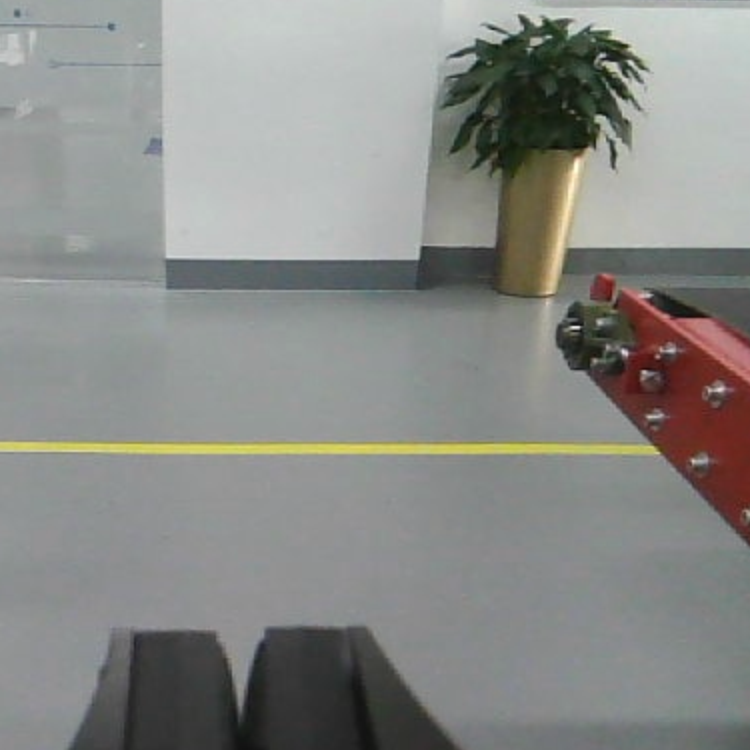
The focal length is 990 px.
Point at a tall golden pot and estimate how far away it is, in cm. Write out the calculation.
Pixel: (539, 197)
Edge pixels: (525, 295), (546, 150)
Span in pixels = sqrt((546 - 525)**2 + (295 - 150)**2) = 147 px
Real span ~ 50.4 cm
Distance = focal length * real span / span in pixels = 990 * 50.4 / 147 = 339.4 cm
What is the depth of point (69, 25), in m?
3.352
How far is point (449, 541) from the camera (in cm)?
197.4
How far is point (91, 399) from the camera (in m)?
2.643
